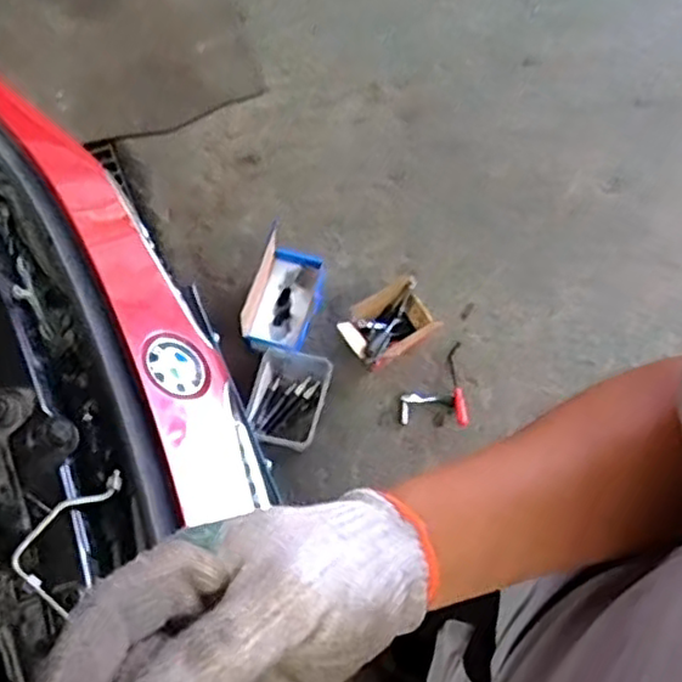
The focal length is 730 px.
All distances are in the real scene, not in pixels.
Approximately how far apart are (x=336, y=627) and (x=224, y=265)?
1.422 metres

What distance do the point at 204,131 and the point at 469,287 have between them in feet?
2.269

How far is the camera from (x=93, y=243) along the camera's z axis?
90.4cm

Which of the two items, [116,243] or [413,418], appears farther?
[413,418]

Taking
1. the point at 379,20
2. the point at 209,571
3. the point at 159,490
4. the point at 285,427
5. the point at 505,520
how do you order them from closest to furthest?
the point at 209,571, the point at 505,520, the point at 159,490, the point at 285,427, the point at 379,20

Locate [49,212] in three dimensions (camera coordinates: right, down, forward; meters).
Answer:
(-0.370, -0.162, 0.918)

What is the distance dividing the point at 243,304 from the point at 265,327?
0.082 meters

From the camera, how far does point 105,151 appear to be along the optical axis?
1.681m

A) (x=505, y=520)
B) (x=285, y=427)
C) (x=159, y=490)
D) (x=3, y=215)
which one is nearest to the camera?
(x=505, y=520)

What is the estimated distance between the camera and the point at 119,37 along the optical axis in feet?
5.871

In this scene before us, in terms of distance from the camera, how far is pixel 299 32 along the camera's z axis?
5.630 feet

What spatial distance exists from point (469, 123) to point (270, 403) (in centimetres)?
76.4

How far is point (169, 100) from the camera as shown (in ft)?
5.421

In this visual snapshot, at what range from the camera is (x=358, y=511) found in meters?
0.311

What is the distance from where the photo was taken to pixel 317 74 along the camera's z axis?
1.693 m

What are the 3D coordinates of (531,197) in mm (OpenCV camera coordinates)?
(408, -306, 1653)

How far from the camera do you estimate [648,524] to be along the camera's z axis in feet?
1.278

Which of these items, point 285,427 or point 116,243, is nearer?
point 116,243

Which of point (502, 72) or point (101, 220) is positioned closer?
point (101, 220)

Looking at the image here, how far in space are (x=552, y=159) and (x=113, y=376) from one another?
1189mm

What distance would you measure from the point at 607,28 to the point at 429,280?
66.5 centimetres

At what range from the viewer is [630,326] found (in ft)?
5.191

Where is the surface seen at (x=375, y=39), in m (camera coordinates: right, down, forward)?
(0.069, -0.655, 1.670)
